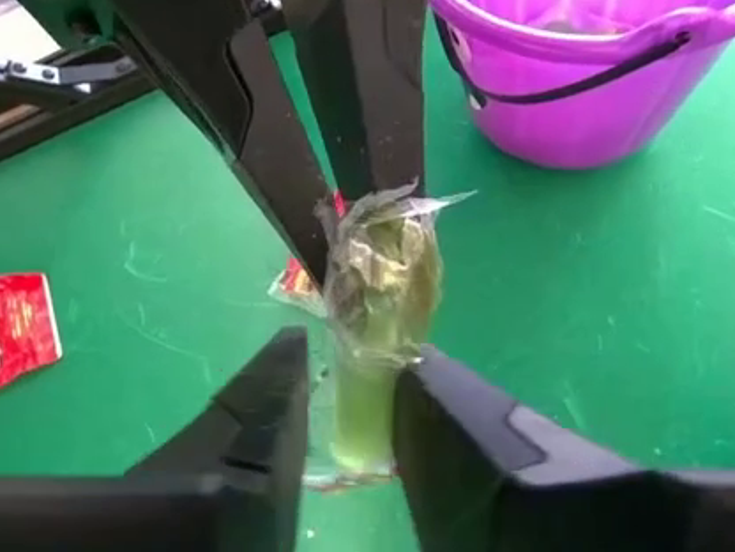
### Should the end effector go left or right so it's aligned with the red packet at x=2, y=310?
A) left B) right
A

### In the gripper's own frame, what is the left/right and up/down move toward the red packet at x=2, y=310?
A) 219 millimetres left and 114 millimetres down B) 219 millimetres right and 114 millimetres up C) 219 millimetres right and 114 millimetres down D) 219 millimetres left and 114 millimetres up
A

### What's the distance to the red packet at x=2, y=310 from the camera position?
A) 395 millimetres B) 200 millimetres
A

